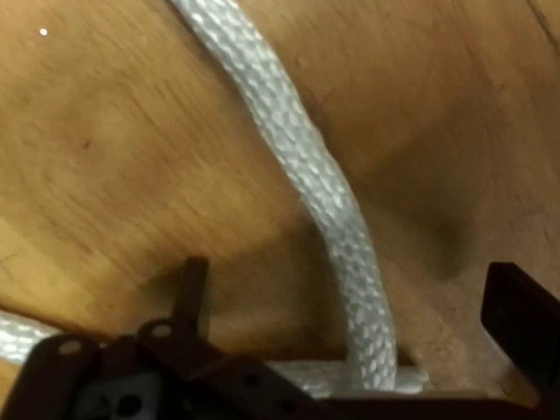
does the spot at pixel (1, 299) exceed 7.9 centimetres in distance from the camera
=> Yep
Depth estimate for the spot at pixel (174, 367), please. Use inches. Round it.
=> 4 inches
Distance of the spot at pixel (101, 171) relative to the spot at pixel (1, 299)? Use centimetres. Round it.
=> 5 centimetres
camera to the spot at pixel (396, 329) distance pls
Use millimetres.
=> 173 millimetres
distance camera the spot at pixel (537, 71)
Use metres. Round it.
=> 0.15 metres
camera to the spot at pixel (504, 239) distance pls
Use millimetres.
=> 168 millimetres
